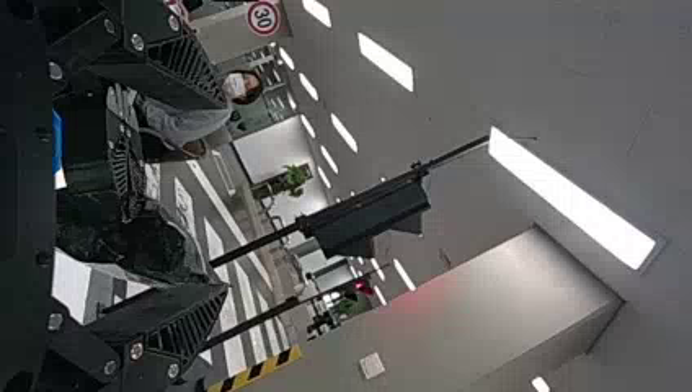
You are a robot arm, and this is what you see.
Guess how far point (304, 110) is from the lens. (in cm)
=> 841
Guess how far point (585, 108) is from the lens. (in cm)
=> 190
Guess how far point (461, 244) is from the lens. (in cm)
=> 406
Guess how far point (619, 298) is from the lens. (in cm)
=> 214
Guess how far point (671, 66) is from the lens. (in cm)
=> 146
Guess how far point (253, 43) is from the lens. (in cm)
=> 717
